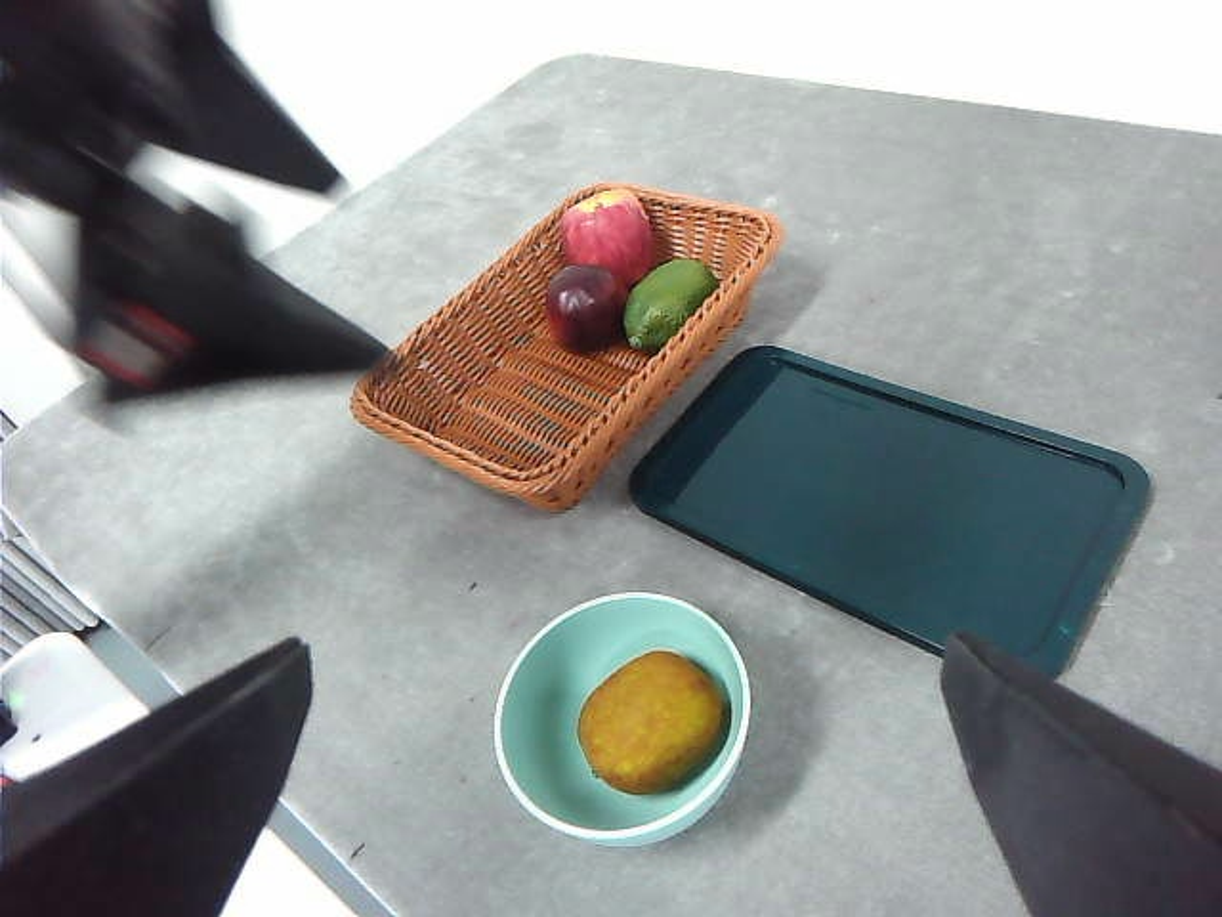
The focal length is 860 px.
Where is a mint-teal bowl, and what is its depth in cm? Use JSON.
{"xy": [550, 673], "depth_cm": 44.3}
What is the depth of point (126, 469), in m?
0.672
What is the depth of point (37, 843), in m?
0.073
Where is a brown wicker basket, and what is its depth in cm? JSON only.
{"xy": [499, 394], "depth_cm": 62.8}
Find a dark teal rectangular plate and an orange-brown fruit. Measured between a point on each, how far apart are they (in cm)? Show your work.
Dark teal rectangular plate: pixel (890, 499), depth ~ 50.3 cm
Orange-brown fruit: pixel (652, 721), depth ~ 40.1 cm
Gap across the image ~ 17.3 cm
Depth gap = 50.3 - 40.1 = 10.2 cm
Total distance = sqrt(gap across the image**2 + depth gap**2) = sqrt(17.3**2 + 10.2**2) = 20.1 cm
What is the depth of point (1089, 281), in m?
0.594
